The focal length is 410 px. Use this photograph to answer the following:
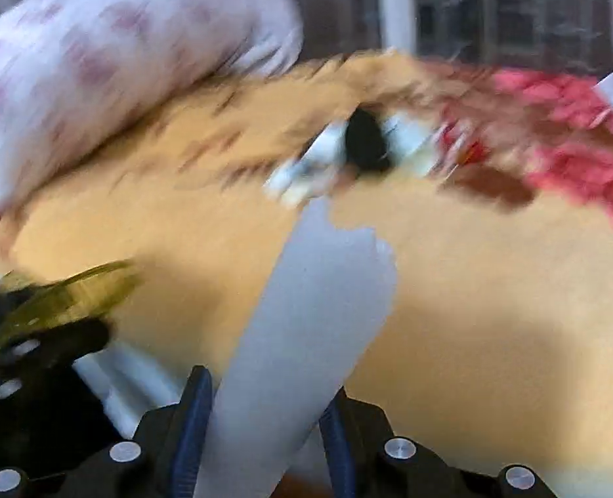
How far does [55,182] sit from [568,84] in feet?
2.76

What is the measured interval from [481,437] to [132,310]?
9.18 inches

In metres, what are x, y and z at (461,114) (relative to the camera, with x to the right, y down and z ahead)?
(0.226, -0.195, 0.532)

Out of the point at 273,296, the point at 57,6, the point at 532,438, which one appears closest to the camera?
the point at 273,296

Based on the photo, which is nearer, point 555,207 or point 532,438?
point 532,438

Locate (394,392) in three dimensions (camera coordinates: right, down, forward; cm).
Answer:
(4.5, 7.1, 19.0)

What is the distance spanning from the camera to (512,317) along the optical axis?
0.20m

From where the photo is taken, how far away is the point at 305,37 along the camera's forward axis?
89.3 centimetres

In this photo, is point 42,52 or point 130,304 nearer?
point 130,304

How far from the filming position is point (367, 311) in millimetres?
95

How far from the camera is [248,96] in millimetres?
654

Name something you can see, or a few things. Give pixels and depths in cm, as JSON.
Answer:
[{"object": "white foam tube", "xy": [300, 348], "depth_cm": 9.7}]

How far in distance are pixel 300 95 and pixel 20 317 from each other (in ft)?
1.85

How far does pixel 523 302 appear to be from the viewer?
0.697ft

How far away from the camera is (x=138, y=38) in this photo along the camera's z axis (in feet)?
1.66

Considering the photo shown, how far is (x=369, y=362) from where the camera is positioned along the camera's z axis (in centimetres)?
20.1

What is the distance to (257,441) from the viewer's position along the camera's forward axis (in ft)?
0.32

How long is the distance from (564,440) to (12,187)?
1.758ft
